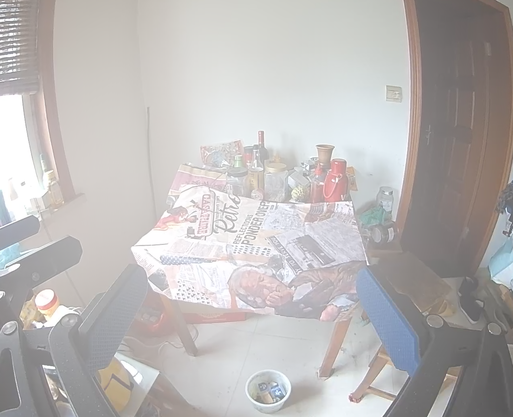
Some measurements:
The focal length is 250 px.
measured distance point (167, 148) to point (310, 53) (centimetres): 100.1
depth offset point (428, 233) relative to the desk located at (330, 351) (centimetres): 109.8
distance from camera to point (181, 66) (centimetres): 120.2
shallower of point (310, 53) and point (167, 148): point (310, 53)
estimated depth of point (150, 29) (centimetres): 111.3
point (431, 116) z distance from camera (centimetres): 170.5
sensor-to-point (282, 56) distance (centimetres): 108.7
